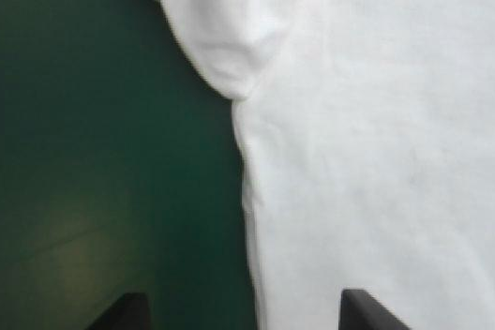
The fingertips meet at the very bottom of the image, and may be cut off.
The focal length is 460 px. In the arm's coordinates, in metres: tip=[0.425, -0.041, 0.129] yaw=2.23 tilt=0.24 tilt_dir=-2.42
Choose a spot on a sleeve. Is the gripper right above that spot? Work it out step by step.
Sleeve: at (231, 37)
Where the gripper would land: (247, 272)
Gap right in the image ≈ -0.004 m
Gap up in the image ≈ 0.081 m
Image right, in the arm's axes = (cos(yaw), sin(yaw)) = (cos(2.23), sin(2.23)) = (-0.612, 0.790)
Image up, in the arm's axes = (-sin(yaw), cos(yaw)) = (-0.790, -0.612)
Move = gap right × image right + gap up × image up = -0.004 × (-0.612, 0.790) + 0.081 × (-0.790, -0.612) = (-0.062, -0.053) m
Target = tip + move = (0.425, -0.041) + (-0.062, -0.053) = (0.363, -0.094) m
Distance to move = √((-0.062)² + (-0.053)²) = 0.082 m
Lined up (within 0.02 m)? 0.082 ≥ 0.02, so no
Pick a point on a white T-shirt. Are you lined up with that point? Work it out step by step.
White T-shirt: at (389, 117)
Where the gripper would land: (247, 272)
Gap right in the image ≈ 0.049 m
Gap up in the image ≈ 0.054 m
Image right, in the arm's axes = (cos(yaw), sin(yaw)) = (cos(2.23), sin(2.23)) = (-0.612, 0.790)
Image up, in the arm's axes = (-sin(yaw), cos(yaw)) = (-0.790, -0.612)
Move = gap right × image right + gap up × image up = 0.049 × (-0.612, 0.790) + 0.054 × (-0.790, -0.612) = (-0.073, 0.006) m
Target = tip + move = (0.425, -0.041) + (-0.073, 0.006) = (0.352, -0.035) m
Distance to move = √((-0.073)² + 0.006²) = 0.073 m
Lined up (within 0.02 m)? 0.073 ≥ 0.02, so no
